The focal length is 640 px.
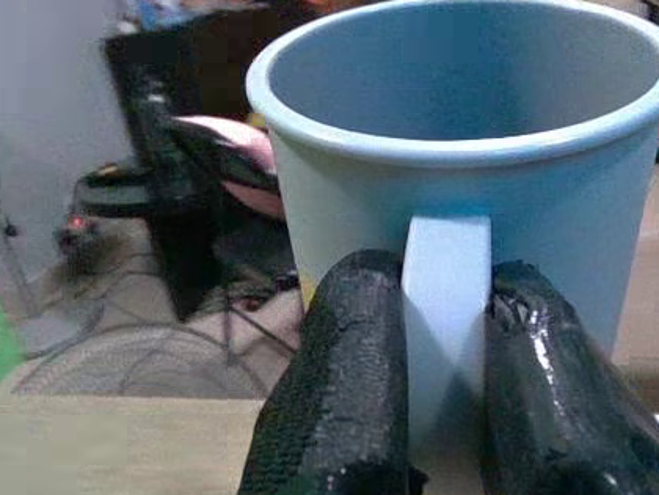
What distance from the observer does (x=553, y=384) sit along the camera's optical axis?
63mm

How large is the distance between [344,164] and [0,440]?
17.72 inches

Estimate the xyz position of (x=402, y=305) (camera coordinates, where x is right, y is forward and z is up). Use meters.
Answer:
(0.009, 0.080, -0.007)

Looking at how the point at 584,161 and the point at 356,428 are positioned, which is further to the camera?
the point at 584,161

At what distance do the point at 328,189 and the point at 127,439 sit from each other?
381 millimetres

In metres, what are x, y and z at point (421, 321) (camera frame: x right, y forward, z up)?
(0.011, 0.078, -0.009)

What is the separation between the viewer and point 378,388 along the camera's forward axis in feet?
0.21

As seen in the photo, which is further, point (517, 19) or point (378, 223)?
point (517, 19)

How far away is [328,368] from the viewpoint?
0.218ft

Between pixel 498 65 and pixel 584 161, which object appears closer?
pixel 584 161

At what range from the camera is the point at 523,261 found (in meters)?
0.10

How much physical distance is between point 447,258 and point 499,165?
0.58 inches

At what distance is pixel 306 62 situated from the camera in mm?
133

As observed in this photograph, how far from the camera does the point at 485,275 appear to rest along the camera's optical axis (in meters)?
0.08

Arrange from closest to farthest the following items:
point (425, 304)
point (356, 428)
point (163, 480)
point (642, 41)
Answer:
1. point (356, 428)
2. point (425, 304)
3. point (642, 41)
4. point (163, 480)

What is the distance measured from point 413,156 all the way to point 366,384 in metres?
0.04

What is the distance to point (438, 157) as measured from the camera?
0.09m

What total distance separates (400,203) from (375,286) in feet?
0.06

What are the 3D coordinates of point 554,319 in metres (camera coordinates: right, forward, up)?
(0.025, 0.071, -0.008)

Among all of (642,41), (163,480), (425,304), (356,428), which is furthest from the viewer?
(163,480)

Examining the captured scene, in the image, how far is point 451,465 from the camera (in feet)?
0.27

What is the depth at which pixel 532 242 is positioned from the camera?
94mm

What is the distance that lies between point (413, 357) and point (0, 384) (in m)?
0.48
